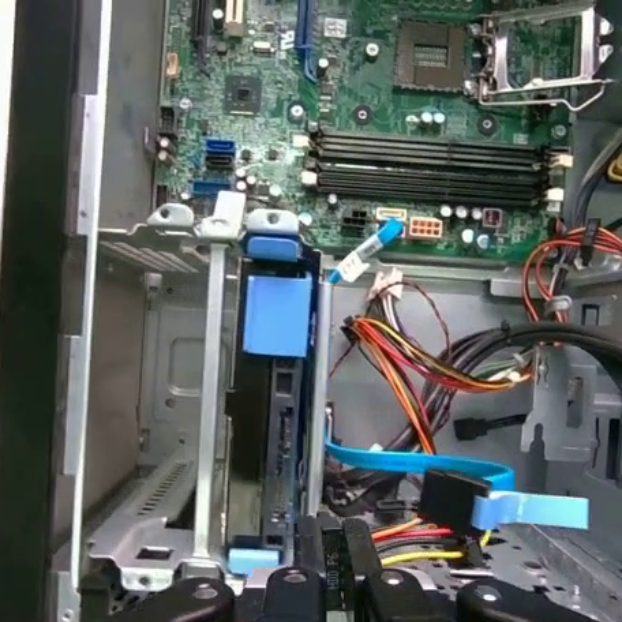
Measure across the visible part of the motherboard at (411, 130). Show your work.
Physical size ≈ 24.3 cm
Endpoints: (158, 130), (569, 130)
Apparent size = 569 - 158 = 411 px
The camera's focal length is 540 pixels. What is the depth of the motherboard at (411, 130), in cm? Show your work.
Distance from the camera = focal length * physical size / apparent size = 540 * 24.3 / 411 = 31.9 cm
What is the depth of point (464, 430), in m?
0.34
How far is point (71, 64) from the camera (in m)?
0.16
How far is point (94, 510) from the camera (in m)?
0.23
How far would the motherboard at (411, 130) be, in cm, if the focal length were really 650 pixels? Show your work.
Distance from the camera = focal length * physical size / apparent size = 650 * 24.3 / 411 = 38.4 cm
